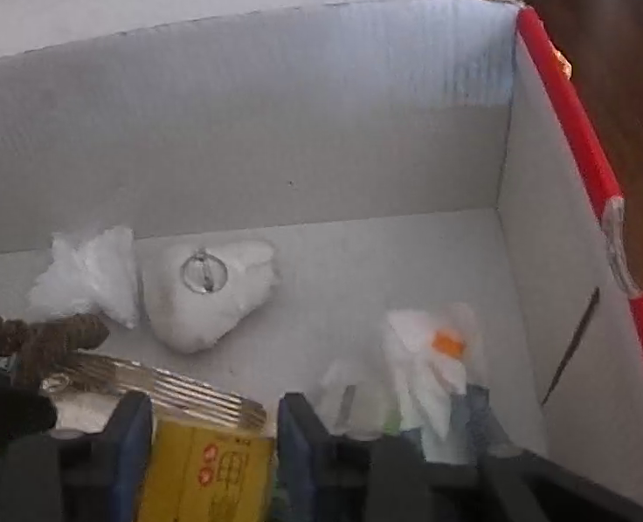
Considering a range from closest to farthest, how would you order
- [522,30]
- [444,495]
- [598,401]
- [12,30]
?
[444,495]
[598,401]
[522,30]
[12,30]

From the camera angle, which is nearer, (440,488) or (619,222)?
(440,488)

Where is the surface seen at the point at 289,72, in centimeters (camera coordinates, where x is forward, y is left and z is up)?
(23.7, 1.1, 7.1)

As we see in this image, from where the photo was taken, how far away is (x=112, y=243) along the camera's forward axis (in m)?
0.27

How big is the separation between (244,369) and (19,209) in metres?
0.13

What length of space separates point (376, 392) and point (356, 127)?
0.359 ft

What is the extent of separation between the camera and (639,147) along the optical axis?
1.38 meters

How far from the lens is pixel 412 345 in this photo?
0.20 meters

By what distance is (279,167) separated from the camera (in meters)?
0.27

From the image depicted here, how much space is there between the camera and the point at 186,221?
29.4 centimetres

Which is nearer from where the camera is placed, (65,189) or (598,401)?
(598,401)

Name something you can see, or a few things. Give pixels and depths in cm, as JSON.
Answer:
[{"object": "glossy yellow carton", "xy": [201, 511], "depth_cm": 14.2}, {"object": "white corrugated cardboard box", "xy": [197, 113], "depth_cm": 25.0}]

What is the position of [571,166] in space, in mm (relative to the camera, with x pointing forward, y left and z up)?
(183, -76, 28)

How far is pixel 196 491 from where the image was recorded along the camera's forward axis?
14.3cm

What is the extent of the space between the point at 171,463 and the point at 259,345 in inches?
4.88

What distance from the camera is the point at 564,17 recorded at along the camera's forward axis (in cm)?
170.8

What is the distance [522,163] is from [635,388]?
11.6 centimetres

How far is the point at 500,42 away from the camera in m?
0.23
